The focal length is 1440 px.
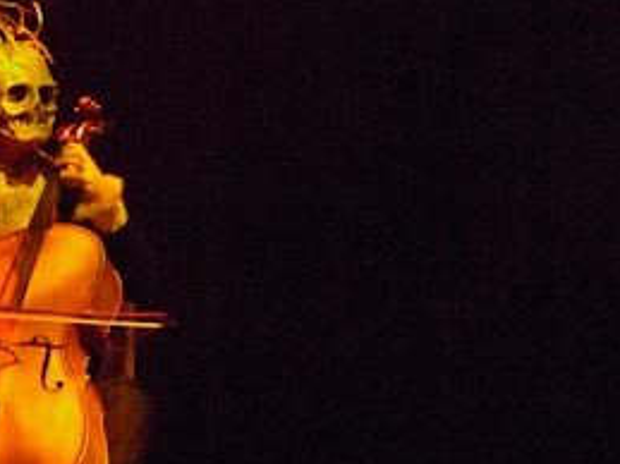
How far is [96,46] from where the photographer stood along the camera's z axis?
580 cm

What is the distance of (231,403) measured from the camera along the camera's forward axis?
16.5 feet

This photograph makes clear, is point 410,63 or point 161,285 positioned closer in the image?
point 410,63

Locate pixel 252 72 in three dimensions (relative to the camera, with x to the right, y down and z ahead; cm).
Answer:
(-20, -55, 502)

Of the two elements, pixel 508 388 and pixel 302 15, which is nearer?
pixel 508 388

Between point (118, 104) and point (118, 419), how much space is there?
2627mm

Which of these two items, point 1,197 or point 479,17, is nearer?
point 1,197

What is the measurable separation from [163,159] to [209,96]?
0.36 m

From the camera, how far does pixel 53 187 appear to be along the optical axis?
10.1ft

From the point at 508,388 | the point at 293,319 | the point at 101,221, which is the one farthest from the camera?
the point at 293,319

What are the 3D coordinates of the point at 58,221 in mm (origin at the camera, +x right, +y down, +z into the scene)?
(-580, -27, 3306)

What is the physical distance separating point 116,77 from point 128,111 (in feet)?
0.54

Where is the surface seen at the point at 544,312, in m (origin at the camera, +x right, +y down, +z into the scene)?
(0.62, 0.22, 3.95)

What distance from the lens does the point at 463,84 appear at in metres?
4.21

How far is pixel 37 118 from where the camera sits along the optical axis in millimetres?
3306

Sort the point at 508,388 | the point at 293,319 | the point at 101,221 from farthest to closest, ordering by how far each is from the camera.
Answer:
the point at 293,319, the point at 508,388, the point at 101,221

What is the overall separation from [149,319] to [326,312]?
1.52 metres

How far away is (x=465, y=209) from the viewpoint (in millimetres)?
4185

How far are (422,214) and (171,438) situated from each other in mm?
1539

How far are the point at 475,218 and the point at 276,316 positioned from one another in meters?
0.95

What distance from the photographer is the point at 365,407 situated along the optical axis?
4470 mm

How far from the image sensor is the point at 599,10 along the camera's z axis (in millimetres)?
3806

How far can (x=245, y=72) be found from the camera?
5.06m
